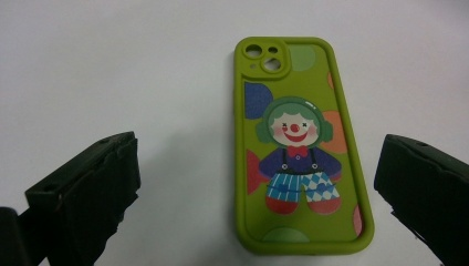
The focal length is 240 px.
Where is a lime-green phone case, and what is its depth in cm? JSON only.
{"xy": [303, 210], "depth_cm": 13.3}
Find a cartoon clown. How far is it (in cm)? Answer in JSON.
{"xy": [300, 169], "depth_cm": 14.3}
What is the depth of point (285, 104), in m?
0.162
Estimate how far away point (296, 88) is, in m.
0.168
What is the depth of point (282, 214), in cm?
13.2
